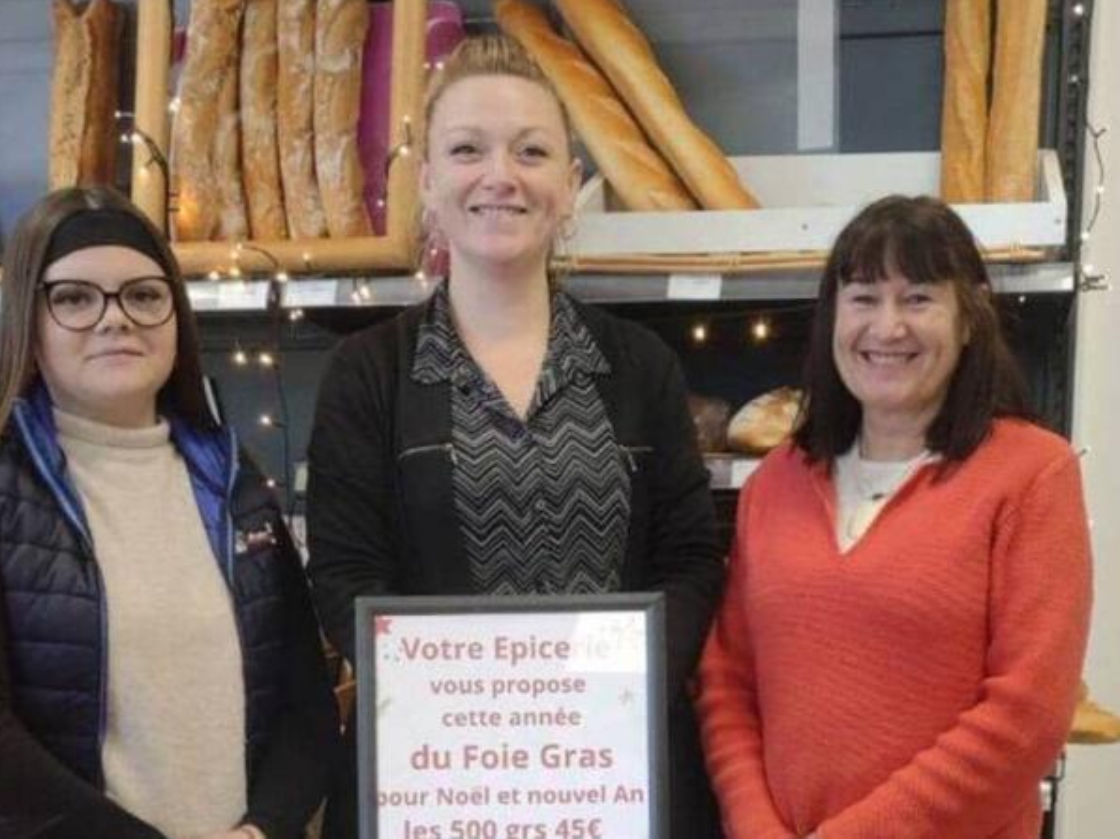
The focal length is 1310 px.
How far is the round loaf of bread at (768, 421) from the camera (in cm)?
216.8
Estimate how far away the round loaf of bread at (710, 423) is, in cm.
222.0
